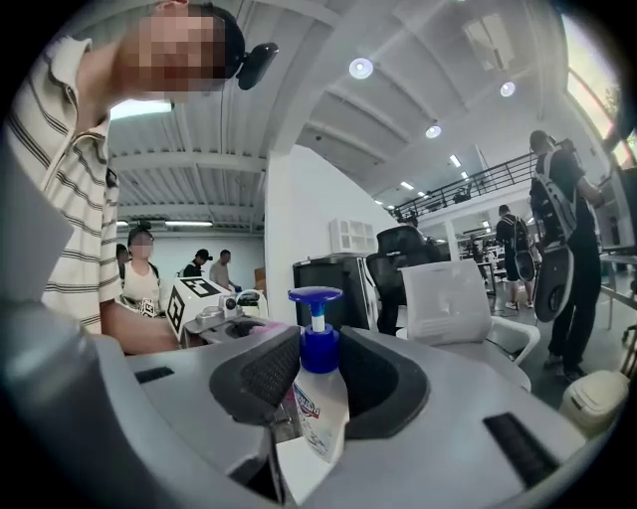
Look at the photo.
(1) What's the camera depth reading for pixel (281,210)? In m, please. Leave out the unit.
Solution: 1.49
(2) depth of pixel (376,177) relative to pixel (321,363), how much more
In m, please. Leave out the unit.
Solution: 6.23
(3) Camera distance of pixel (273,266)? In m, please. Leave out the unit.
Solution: 1.38
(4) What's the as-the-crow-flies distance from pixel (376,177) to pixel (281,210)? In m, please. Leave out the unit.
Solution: 6.52
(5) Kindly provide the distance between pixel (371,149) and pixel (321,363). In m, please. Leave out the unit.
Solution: 7.06
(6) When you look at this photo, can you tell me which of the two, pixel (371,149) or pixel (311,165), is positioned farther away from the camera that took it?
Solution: pixel (371,149)
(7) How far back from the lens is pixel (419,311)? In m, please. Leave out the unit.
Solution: 0.64
